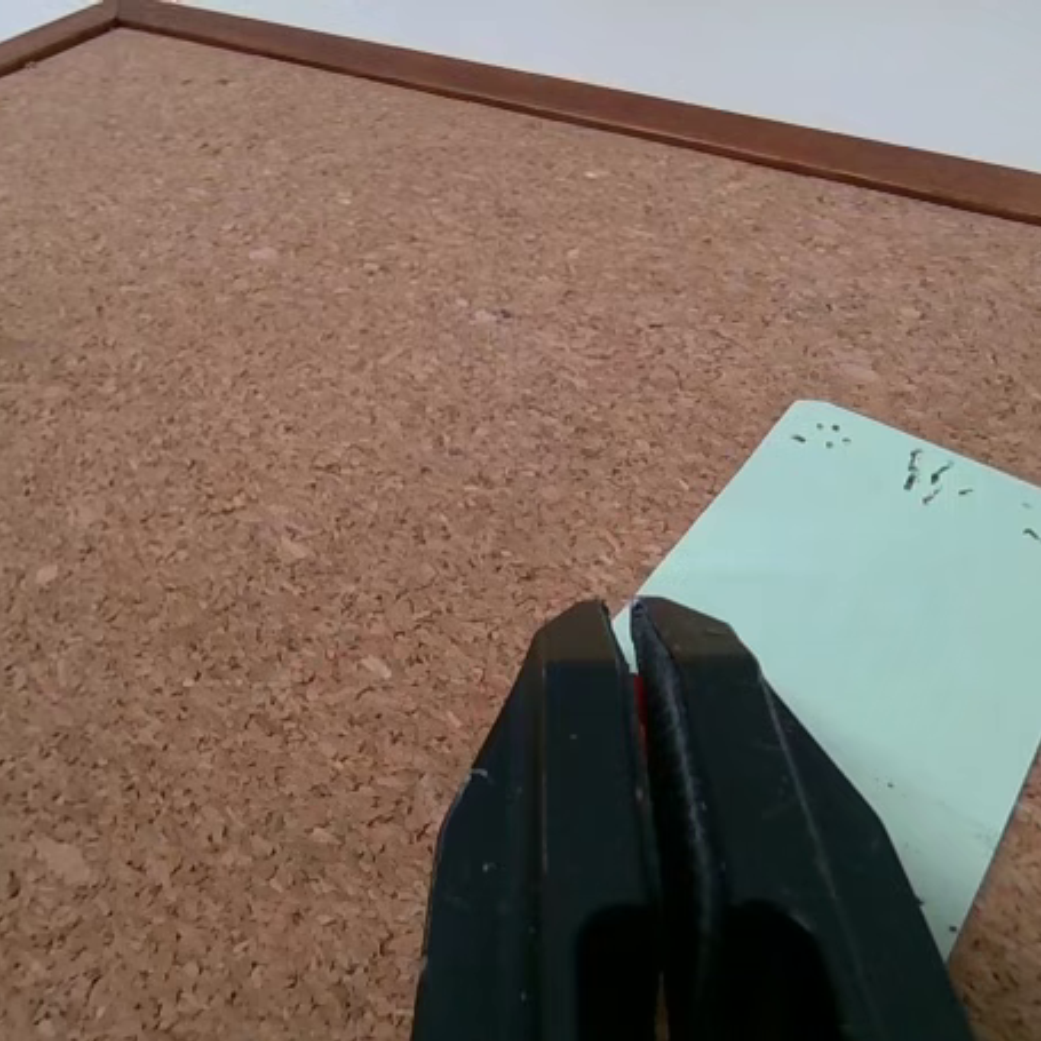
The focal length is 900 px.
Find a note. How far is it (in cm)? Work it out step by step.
Pixel: (884, 616)
Edge pixels: (650, 574), (1039, 741)
Size in pixels = sqrt((1039 - 650)^2 + (741 - 574)^2) = 423 px
Actual size: about 5.1 cm
Distance = focal length * actual size / size in pixels = 900 * 5.1 / 423 = 10.9 cm
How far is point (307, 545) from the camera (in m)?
0.13
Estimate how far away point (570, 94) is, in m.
0.22
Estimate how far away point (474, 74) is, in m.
0.24
